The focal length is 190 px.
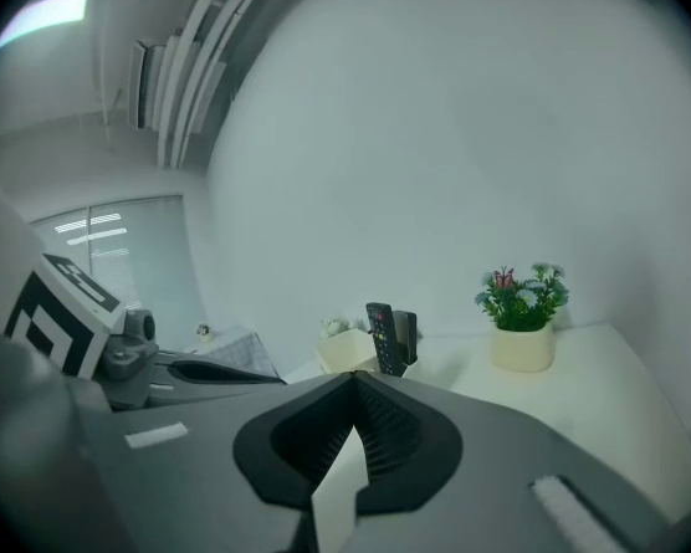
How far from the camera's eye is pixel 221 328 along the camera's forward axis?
1825 mm

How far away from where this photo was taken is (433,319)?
1.583 feet

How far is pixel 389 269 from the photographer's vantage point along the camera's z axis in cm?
54.3

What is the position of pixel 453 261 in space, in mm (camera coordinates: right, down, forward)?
(262, -38, 418)

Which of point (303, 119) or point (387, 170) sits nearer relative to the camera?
point (387, 170)

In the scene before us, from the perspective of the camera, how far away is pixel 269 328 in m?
1.272

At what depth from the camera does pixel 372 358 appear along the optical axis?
294mm

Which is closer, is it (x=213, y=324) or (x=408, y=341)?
(x=408, y=341)

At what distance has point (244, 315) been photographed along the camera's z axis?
1609mm

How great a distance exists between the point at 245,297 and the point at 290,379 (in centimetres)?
117.9

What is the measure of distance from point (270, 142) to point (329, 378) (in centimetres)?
111.1

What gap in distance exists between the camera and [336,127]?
553mm

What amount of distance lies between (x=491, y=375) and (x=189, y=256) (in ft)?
8.083

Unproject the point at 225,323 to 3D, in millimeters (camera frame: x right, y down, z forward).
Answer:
(-1320, 507, 1857)

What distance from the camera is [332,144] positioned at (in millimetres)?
580

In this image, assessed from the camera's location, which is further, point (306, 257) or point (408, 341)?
point (306, 257)

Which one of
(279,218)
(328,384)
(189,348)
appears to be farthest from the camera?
(189,348)

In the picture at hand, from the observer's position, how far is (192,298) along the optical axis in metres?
1.691

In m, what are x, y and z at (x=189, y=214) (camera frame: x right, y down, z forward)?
(-1.746, -0.699, 1.740)

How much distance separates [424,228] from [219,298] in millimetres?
2153

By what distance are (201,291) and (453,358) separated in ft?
7.411

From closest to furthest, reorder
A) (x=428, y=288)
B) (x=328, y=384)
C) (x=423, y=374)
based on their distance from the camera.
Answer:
(x=328, y=384) → (x=423, y=374) → (x=428, y=288)

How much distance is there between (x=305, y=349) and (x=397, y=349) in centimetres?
86.8
